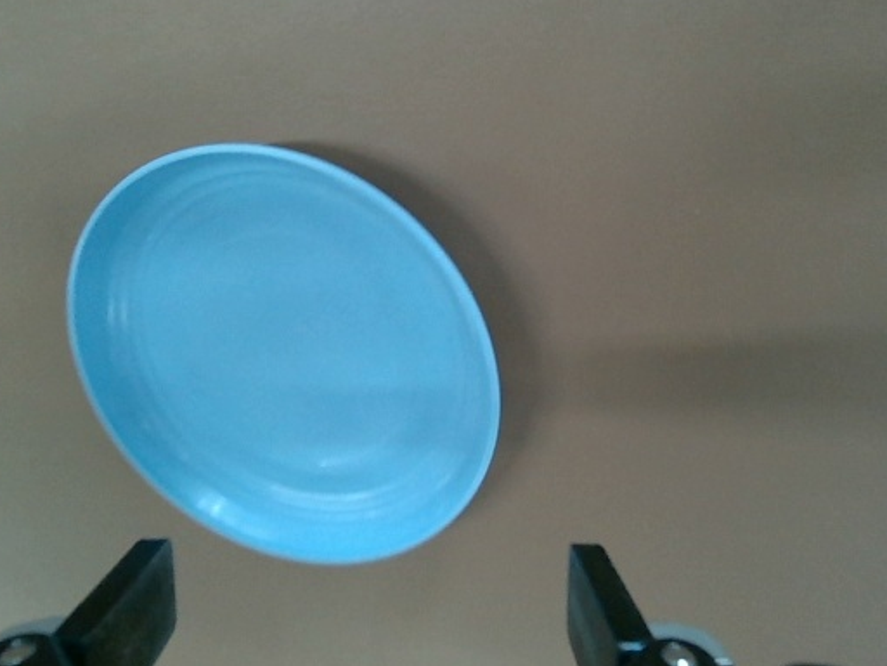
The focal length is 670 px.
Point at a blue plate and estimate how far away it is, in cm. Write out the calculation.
Position in the image: (284, 356)
Edge pixels: (117, 186), (451, 520)
Size in pixels = √((451 - 117)² + (520 - 186)²) = 472 px
Real size ≈ 19.9 cm
Distance from the camera = focal length · real size / size in pixels = 670 · 19.9 / 472 = 28.2 cm
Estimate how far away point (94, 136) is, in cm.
29.3
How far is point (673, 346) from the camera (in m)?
0.261
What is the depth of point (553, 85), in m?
0.235
